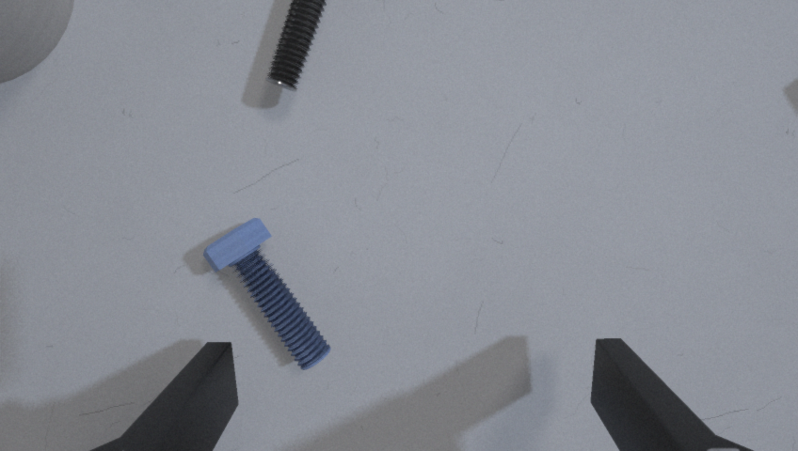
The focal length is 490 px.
Operator: In the gripper frame, how far must I translate up or down so I'm aligned with the bolt at (268, 290)?
Robot: 2 cm up
Operator: From the wrist camera view, is the bolt at (268, 290) on the gripper's left side? (Y/N)
Robot: Y
Operator: What's the depth of the bolt at (268, 290) in this frame?
Robot: 15 cm
Operator: which closer to fingertip, the spot at (326, 310) or the spot at (514, 194)
Robot: the spot at (326, 310)
Operator: I'm the arm. In my wrist camera, how far is the spot at (584, 122) above or below where I'm pointing?
Robot: 7 cm up
Operator: Side offset from my fingertips to the spot at (584, 122)?
Robot: 6 cm to the right
